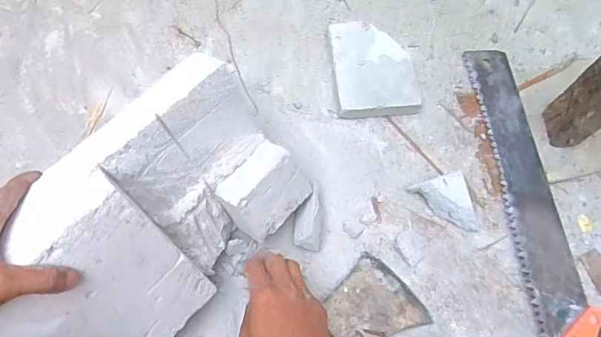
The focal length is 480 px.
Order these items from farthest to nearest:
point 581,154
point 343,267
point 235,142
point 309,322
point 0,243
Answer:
1. point 581,154
2. point 343,267
3. point 235,142
4. point 309,322
5. point 0,243

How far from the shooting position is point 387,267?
2.016ft

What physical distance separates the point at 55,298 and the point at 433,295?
1.404ft

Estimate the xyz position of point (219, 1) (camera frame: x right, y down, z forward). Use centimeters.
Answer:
(-13.0, -26.9, 77.2)

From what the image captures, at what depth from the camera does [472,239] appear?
2.075 feet

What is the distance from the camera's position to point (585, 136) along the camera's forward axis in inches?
26.11

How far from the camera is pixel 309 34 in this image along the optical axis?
0.759 m

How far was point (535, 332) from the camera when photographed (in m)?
0.587

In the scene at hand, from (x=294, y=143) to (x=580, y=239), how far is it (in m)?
0.408

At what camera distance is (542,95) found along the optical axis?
71.9 centimetres

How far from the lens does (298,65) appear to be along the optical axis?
735 millimetres

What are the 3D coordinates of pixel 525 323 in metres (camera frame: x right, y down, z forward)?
(0.277, 0.191, 0.595)

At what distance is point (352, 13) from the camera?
77.3cm

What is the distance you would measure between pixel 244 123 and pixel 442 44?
15.16 inches

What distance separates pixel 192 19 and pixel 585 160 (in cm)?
62.2

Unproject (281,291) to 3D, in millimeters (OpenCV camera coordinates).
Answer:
(-19, 123, 482)

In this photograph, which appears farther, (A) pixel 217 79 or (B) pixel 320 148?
(B) pixel 320 148

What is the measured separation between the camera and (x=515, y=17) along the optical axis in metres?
0.790

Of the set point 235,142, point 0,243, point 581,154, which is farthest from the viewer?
point 581,154

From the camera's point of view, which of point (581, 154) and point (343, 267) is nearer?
point (343, 267)

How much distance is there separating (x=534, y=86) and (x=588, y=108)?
0.144 meters

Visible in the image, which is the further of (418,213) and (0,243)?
(418,213)

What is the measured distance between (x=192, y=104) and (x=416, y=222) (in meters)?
0.334
